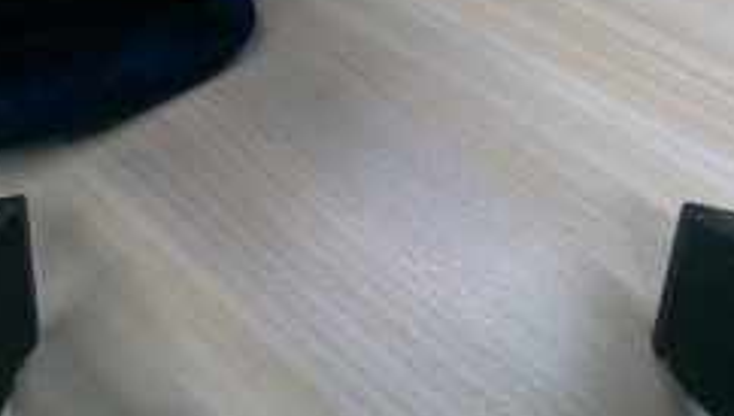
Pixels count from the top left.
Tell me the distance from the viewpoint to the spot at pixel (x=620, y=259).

0.113 m

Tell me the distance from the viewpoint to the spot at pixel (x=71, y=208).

0.104 m

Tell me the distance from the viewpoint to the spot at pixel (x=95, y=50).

0.113 m

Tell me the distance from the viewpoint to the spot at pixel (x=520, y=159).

0.118 m

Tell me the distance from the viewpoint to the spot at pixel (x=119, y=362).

0.096 m

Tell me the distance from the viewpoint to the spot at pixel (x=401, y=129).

0.117 m

